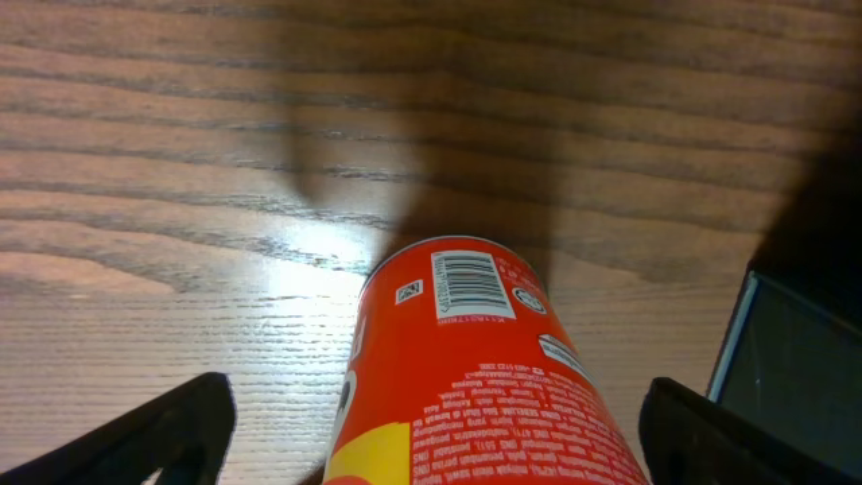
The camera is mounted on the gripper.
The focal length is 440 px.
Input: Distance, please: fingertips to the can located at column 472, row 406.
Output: 0.7 in
